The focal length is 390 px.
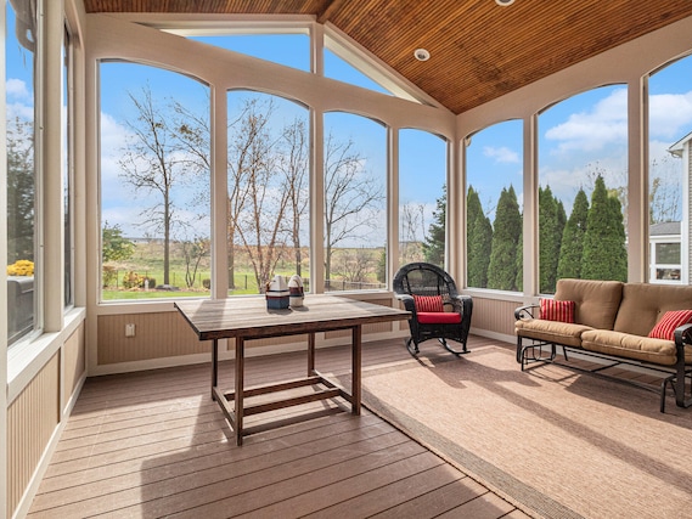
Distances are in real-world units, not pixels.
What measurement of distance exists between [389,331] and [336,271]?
47.9 inches

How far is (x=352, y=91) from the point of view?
17.5ft

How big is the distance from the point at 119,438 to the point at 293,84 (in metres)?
4.19

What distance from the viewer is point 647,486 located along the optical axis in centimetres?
199

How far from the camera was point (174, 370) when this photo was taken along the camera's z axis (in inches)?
159

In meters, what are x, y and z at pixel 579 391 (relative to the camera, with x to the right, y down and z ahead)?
(2.06, 1.17, 3.40)

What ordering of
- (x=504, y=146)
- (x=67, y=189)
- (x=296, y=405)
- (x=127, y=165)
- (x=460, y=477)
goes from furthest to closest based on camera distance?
1. (x=504, y=146)
2. (x=127, y=165)
3. (x=67, y=189)
4. (x=296, y=405)
5. (x=460, y=477)

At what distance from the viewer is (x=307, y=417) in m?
2.81

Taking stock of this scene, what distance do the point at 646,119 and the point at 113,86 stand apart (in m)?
5.53

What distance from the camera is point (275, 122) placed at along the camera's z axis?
15.9ft

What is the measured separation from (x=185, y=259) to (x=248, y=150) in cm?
150

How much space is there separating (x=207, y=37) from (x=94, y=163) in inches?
78.4

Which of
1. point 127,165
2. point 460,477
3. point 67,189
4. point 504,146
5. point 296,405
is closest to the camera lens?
point 460,477

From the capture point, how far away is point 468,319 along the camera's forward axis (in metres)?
4.61

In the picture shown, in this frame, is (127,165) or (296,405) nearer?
(296,405)

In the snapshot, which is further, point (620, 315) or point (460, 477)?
point (620, 315)

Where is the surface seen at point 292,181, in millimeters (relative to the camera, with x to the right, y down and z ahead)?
(-682, -992, 4951)

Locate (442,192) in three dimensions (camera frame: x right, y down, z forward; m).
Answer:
(1.52, -1.06, 6.12)

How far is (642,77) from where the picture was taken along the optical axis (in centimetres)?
403

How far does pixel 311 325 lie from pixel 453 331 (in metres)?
2.61

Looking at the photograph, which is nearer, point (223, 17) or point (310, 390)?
point (310, 390)

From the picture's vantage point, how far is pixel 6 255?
5.22ft

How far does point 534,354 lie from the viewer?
15.1 ft
